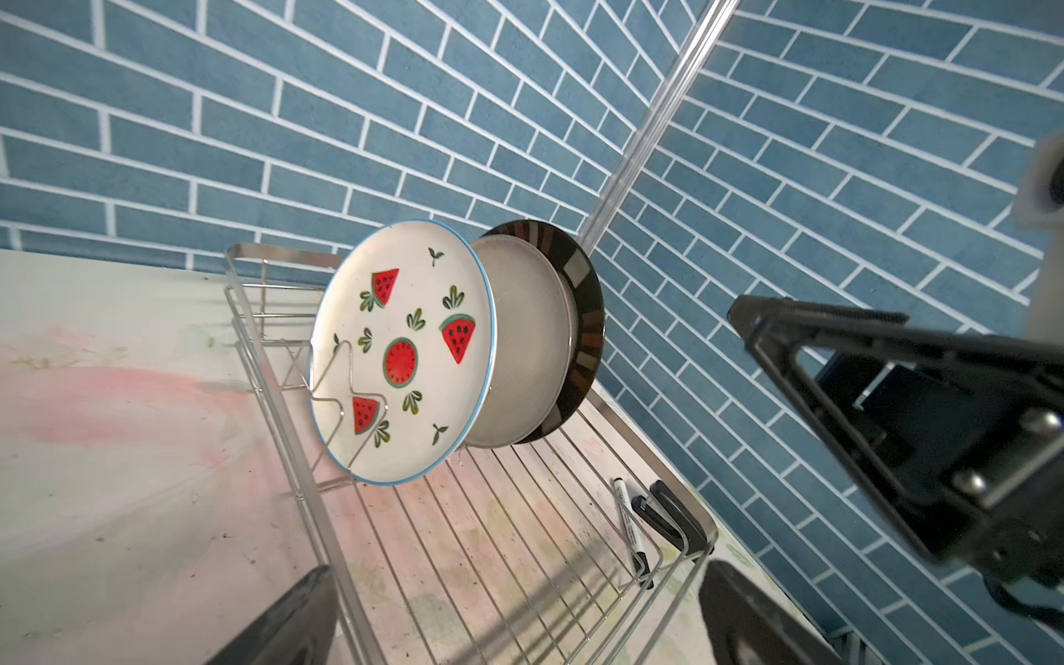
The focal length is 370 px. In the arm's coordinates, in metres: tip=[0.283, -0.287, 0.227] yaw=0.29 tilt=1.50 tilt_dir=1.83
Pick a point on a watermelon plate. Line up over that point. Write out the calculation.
Watermelon plate: at (403, 351)
Going straight down, the gripper lands: below the image
Offset right in the image ≈ -0.052 m
Offset up in the image ≈ 0.223 m
Image right, in the arm's axes = (cos(yaw), sin(yaw)) = (cos(0.29), sin(0.29)) = (0.958, 0.286)
Image up, in the arm's axes = (-sin(yaw), cos(yaw)) = (-0.286, 0.958)
Move = offset right * image right + offset up * image up = -0.052 * (0.958, 0.286) + 0.223 * (-0.286, 0.958) = (-0.114, 0.199) m
Goal = tip + move = (0.283, -0.287) + (-0.114, 0.199) = (0.169, -0.088) m
Distance to move = sqrt((-0.114)^2 + 0.199^2) = 0.229 m
Lined up to begin with (within 0.02 m)? 0.229 >= 0.02, so no
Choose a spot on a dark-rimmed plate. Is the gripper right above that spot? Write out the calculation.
Dark-rimmed plate: at (588, 300)
Going straight down, the gripper lands: below the image
Offset right in the image ≈ 0.081 m
Offset up in the image ≈ 0.270 m
Image right, in the arm's axes = (cos(yaw), sin(yaw)) = (cos(0.29), sin(0.29)) = (0.958, 0.286)
Image up, in the arm's axes = (-sin(yaw), cos(yaw)) = (-0.286, 0.958)
Move = offset right * image right + offset up * image up = 0.081 * (0.958, 0.286) + 0.270 * (-0.286, 0.958) = (0.000, 0.282) m
Goal = tip + move = (0.283, -0.287) + (0.000, 0.282) = (0.283, -0.005) m
Distance to move = sqrt(0.000^2 + 0.282^2) = 0.282 m
Lined up (within 0.02 m)? 0.282 >= 0.02, so no
